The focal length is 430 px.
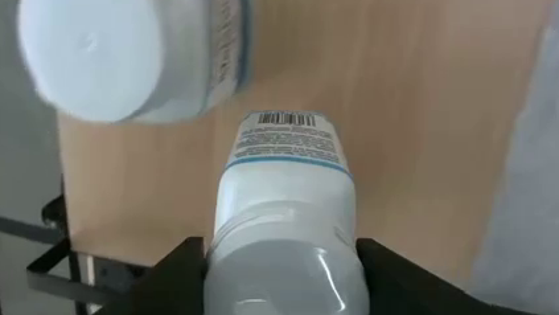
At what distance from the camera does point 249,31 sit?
158mm

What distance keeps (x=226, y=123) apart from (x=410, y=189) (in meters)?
0.08

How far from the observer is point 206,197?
19.0cm

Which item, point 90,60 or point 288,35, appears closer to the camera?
point 90,60

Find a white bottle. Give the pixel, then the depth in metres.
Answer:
(284, 252), 0.087 metres

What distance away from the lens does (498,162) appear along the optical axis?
16.5 cm

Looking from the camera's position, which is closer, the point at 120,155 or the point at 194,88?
the point at 194,88

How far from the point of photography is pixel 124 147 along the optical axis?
0.19 m

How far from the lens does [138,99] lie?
0.10m

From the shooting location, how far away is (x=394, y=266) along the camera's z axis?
88 millimetres

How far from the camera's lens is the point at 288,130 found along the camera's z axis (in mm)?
130

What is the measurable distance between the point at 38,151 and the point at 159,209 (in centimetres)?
133.7

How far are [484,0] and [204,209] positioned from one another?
13.4cm

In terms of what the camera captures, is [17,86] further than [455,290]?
Yes

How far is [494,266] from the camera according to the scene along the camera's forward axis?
332 millimetres

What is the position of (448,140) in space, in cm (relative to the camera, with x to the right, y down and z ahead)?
(6.2, -0.6, 16.5)

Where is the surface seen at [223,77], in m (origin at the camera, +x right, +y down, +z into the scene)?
(-0.018, -0.025, 0.135)
